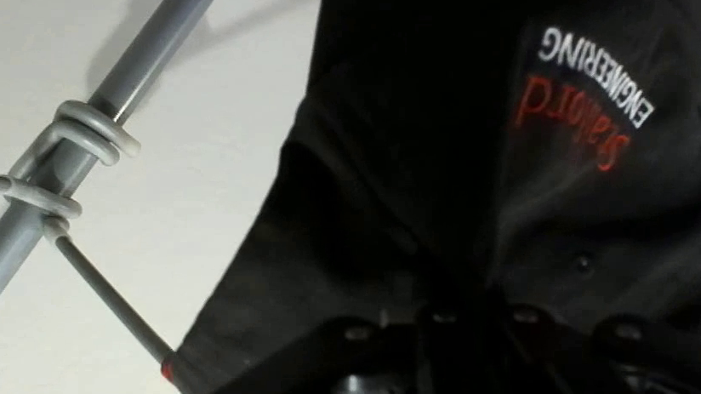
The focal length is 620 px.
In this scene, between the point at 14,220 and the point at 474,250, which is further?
the point at 14,220

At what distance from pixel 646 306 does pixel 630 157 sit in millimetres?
44

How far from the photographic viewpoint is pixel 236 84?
637 millimetres

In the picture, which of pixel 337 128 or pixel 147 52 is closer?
pixel 337 128

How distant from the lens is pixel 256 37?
645 mm

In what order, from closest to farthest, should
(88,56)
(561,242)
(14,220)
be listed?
(561,242) → (14,220) → (88,56)

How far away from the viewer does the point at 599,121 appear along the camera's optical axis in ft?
0.524

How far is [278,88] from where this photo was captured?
25.92 inches

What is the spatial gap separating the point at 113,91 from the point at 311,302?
35.1cm

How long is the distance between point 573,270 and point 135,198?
0.504 meters

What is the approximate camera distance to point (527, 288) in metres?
0.151

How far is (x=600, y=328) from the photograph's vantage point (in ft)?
0.407

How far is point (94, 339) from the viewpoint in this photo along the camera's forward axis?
0.571 metres

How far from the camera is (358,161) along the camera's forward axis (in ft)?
0.489

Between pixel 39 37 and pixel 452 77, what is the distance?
525mm

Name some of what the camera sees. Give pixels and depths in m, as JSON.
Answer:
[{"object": "cap", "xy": [626, 209], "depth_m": 0.171}]

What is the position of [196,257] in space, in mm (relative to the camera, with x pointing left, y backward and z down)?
(154, -618, 61)

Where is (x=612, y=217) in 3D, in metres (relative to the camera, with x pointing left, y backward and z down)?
(-0.071, -0.169, 0.006)
